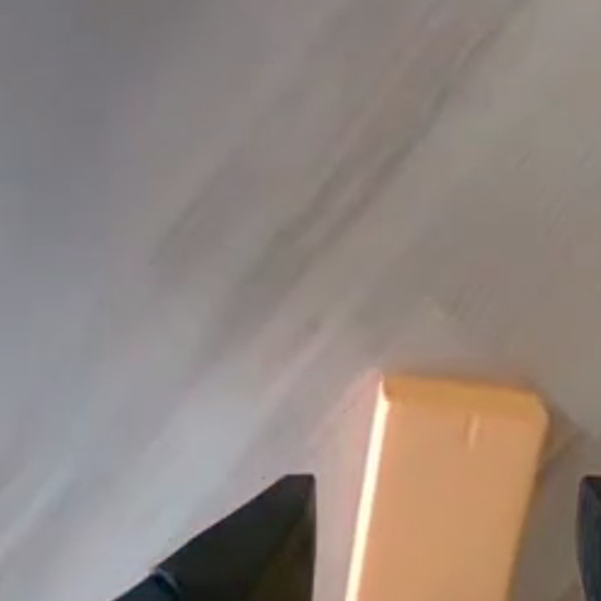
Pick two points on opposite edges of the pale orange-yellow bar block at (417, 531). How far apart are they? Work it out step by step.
Real size ~ 2.9 cm
Endpoints: (359, 523), (516, 547)
Size in the image = sqrt((516 - 359)**2 + (547 - 523)**2) = 159 px
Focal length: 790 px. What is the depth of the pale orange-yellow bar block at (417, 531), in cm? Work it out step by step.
Depth = focal length * real size / size in the image = 790 * 2.9 / 159 = 14.4 cm
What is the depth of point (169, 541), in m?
0.157
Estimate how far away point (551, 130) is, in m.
0.134
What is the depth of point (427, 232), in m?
0.139
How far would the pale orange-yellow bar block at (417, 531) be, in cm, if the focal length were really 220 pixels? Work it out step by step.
Depth = focal length * real size / size in the image = 220 * 2.9 / 159 = 4.0 cm
